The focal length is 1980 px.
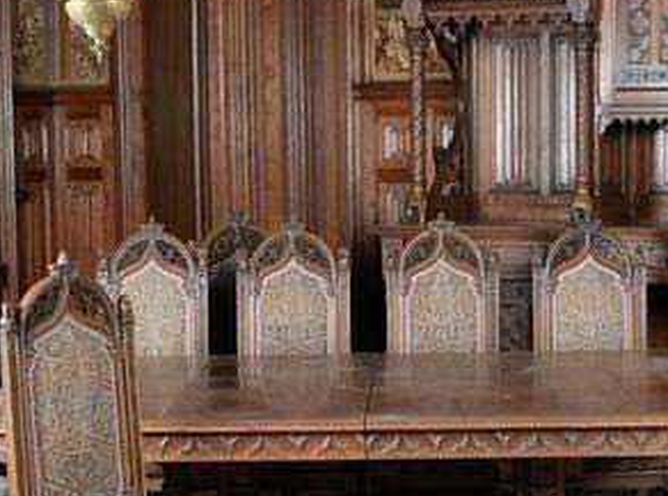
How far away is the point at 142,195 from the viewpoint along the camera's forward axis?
338 inches

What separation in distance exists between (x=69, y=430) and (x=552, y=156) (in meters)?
3.27

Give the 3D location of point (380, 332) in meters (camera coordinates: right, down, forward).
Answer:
(0.19, 0.35, 8.15)

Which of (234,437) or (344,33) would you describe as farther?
(344,33)

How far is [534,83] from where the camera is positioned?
759 centimetres

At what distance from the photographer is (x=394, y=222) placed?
26.7 feet

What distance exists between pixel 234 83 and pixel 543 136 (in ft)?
5.23

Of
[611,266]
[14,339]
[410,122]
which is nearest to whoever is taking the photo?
[14,339]

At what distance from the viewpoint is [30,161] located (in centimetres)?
847

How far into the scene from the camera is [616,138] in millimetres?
7486

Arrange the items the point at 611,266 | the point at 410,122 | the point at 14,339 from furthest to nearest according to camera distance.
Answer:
the point at 410,122
the point at 611,266
the point at 14,339

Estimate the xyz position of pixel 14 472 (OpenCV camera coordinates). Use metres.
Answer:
(-0.74, 0.52, 4.62)

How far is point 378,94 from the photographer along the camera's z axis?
26.8ft

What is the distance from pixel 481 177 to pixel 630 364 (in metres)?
1.88

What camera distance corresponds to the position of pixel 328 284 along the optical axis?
6.70 metres

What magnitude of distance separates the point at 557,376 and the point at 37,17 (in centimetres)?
361

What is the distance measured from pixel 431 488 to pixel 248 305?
1025 mm

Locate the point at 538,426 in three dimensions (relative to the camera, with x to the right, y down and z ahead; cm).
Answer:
(52, 45, 499)

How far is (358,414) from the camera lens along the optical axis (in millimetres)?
5086

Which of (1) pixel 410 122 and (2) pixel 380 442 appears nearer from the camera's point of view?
(2) pixel 380 442

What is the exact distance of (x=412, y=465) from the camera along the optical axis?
6249 millimetres

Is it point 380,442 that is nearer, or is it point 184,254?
point 380,442

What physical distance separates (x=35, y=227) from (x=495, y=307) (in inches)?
104
